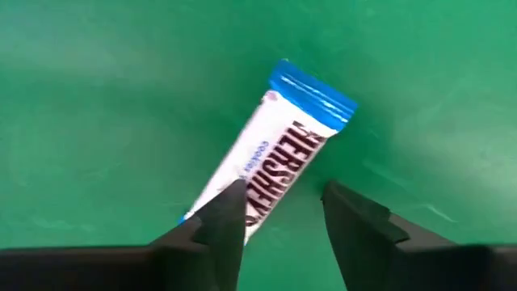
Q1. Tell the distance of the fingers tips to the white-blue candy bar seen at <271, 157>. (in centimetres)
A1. 2.0 centimetres

